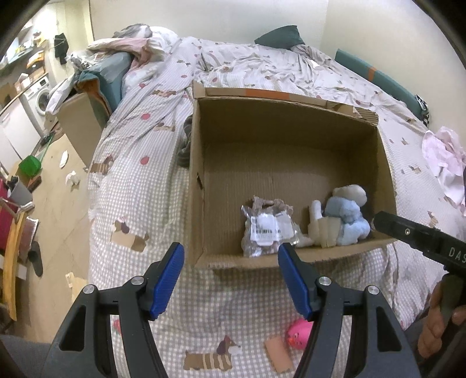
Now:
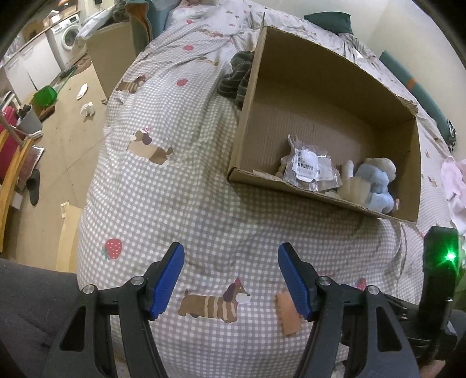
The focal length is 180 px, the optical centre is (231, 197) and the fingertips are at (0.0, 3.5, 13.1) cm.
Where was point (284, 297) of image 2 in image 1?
[272, 342]
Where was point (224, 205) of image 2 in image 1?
[200, 280]
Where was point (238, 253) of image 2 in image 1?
[222, 316]
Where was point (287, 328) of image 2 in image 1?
[279, 367]
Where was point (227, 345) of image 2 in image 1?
out of view
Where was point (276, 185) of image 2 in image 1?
[238, 262]
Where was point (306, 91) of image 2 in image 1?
[259, 143]
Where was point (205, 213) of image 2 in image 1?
[186, 291]
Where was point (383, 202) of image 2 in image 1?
[357, 232]
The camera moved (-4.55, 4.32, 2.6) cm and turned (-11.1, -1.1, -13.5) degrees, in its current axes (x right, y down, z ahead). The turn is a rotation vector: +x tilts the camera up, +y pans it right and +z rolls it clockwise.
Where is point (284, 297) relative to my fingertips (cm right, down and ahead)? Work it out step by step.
Match in image 1: (272, 342)
Lens distortion: too large to triangulate
Depth ≈ 16.9 cm
Right of the camera ≈ 5.8 cm
Down from the camera ≈ 10.9 cm
Offset = (right, down, depth) - fingertips = (5.8, 10.9, 16.9) - (0.0, 3.5, 13.1) = (5.8, 7.4, 3.8) cm
Between the fingers? no
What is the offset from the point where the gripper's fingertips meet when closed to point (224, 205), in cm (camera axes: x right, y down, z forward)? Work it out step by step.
Match in image 1: (200, 280)
Lens distortion: too large to triangulate
Depth ≈ 19.6 cm
Right of the camera = (x - centre x) * depth / focal length = (224 - 231) * 19.6 / 180 = -0.8 cm
Down from the camera = (y - centre y) * depth / focal length = (205 - 197) * 19.6 / 180 = 0.9 cm
Offset = (right, down, depth) - fingertips = (-0.8, 0.9, 19.6) - (0.0, 3.5, 13.1) = (-0.8, -2.6, 6.5) cm
Between the fingers? no
